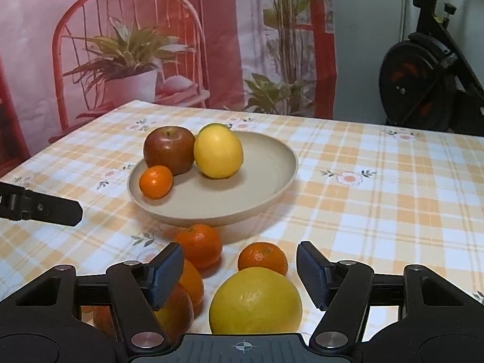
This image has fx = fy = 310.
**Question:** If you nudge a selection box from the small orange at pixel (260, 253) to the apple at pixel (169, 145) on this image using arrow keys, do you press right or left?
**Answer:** left

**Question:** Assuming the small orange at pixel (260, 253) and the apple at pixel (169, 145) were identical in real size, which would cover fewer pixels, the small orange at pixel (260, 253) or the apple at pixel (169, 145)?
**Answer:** the apple

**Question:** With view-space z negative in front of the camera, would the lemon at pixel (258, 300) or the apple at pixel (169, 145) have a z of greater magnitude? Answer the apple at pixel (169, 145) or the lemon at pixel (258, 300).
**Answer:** the apple

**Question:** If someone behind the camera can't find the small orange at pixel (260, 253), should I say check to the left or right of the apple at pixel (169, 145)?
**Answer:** right

